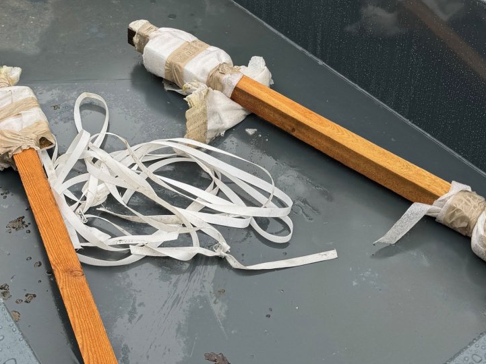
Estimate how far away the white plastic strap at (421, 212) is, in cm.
164.0
